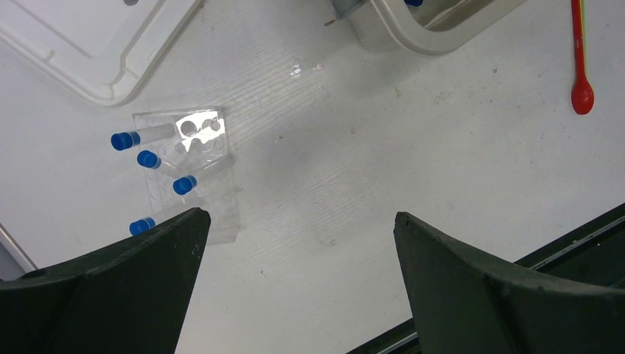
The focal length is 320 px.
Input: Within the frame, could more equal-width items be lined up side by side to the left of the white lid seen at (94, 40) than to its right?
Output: no
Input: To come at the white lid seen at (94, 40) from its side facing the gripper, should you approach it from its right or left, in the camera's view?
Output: right
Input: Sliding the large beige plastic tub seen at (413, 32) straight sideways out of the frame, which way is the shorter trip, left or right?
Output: right
